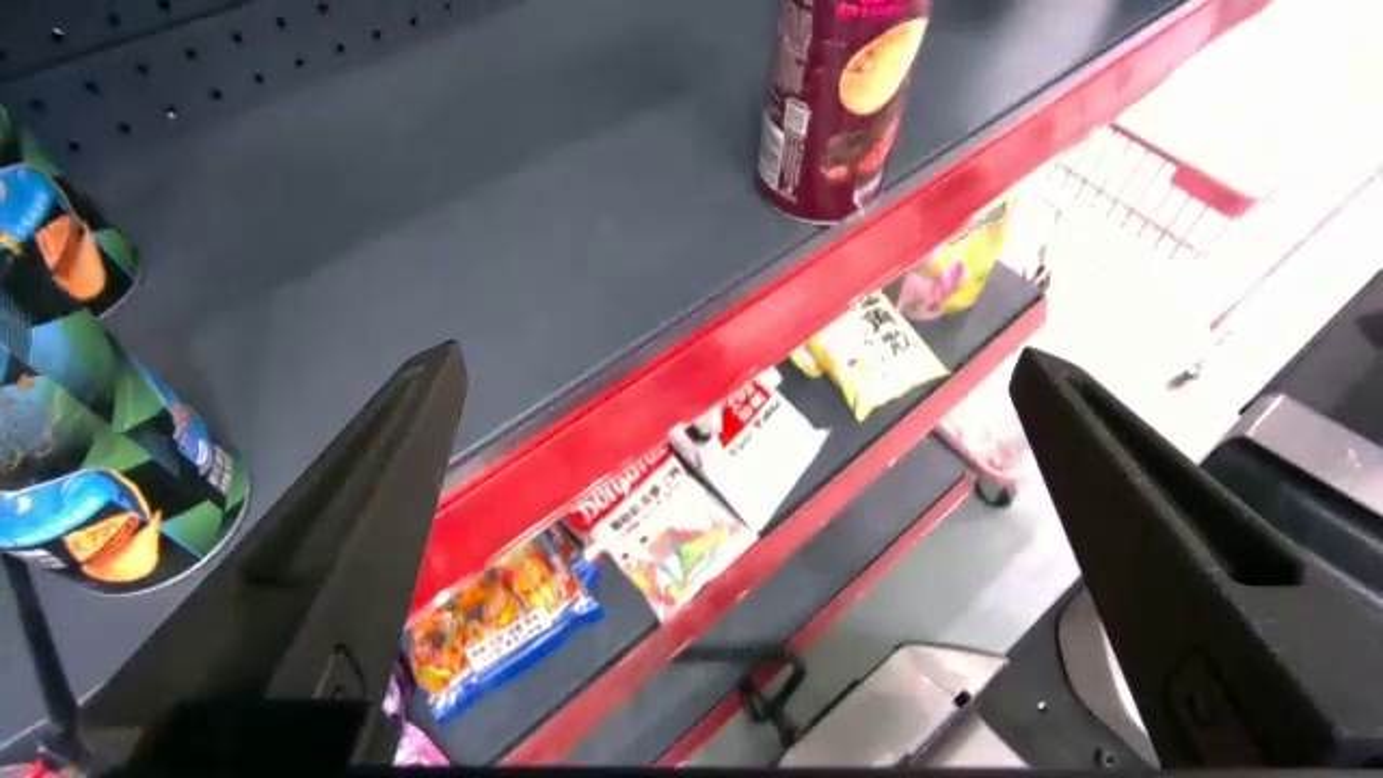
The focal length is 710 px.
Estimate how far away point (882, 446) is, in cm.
79.2
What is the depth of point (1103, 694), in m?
0.367
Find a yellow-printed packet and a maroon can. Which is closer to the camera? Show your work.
Yellow-printed packet: pixel (871, 353), depth ≈ 81.3 cm
Maroon can: pixel (848, 39), depth ≈ 29.0 cm
Depths: 29.0 < 81.3
Closer to the camera: maroon can
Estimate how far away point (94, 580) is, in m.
0.239
